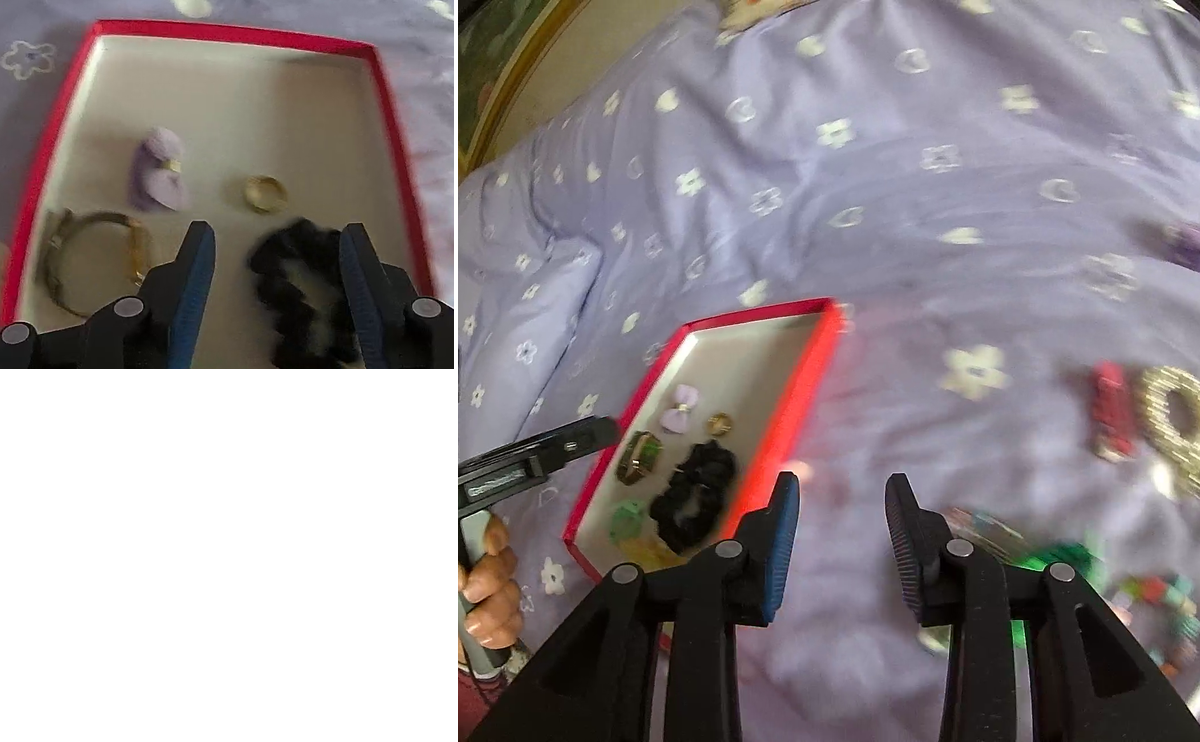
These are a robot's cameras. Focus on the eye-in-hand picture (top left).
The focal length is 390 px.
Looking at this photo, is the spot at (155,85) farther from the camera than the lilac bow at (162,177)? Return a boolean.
True
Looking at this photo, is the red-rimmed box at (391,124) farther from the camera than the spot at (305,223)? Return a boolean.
True
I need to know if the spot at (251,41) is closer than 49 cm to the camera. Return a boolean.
True
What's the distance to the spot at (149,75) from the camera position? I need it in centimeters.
26.4 cm.
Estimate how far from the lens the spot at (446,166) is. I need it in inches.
9.8 in.
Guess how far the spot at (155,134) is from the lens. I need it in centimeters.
22.3 cm.
